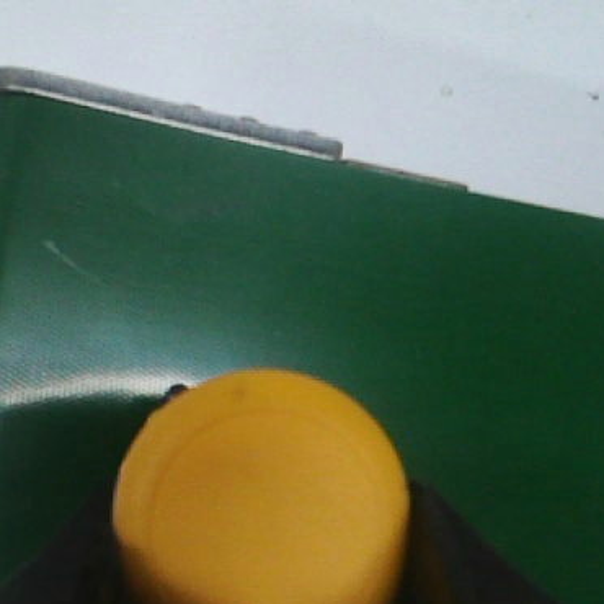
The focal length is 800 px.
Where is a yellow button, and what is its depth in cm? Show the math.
Location: (262, 497)
Edges: (115, 527), (405, 527)
Size in pixels = 405 − 115 = 290 px
Real size ≈ 4.0 cm
Distance = focal length × real size ÷ size in pixels = 800 × 4.0 ÷ 290 = 11.0 cm
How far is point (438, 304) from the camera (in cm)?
18.5
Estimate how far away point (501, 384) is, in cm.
18.6
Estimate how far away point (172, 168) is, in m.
0.18
